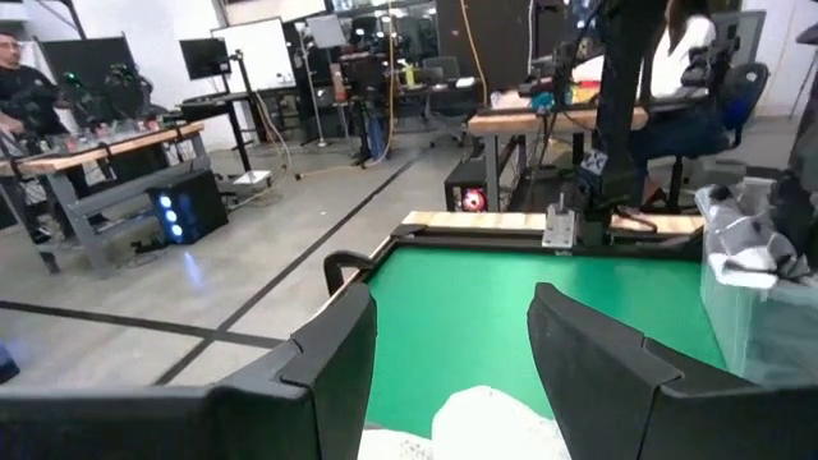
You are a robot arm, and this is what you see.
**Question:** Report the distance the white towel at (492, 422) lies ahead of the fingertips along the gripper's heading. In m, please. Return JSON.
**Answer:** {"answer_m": 0.178}

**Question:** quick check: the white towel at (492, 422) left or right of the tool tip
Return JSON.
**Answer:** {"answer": "right"}

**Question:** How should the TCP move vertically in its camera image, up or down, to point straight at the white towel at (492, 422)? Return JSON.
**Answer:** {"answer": "down"}

